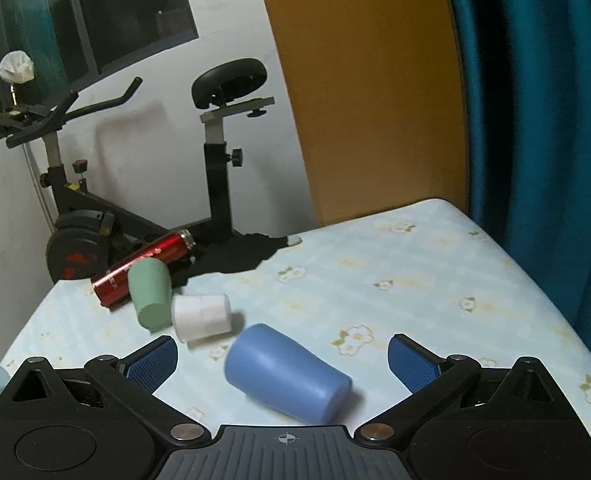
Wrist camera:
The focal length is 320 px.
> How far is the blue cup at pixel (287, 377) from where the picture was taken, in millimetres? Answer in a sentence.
From the lens, the blue cup at pixel (287, 377) is about 244 millimetres away.
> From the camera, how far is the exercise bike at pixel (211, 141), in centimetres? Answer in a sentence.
In this image, the depth of the exercise bike at pixel (211, 141) is roughly 81.8 centimetres.
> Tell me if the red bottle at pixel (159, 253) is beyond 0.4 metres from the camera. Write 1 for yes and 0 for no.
1
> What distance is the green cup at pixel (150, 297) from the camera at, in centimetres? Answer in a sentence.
Looking through the camera, the green cup at pixel (150, 297) is about 40.2 centimetres away.
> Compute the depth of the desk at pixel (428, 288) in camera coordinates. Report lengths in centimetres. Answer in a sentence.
The desk at pixel (428, 288) has a depth from the camera of 36.9 centimetres.
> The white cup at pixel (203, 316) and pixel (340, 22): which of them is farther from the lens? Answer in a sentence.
Between the white cup at pixel (203, 316) and pixel (340, 22), the more distant from the lens is pixel (340, 22).
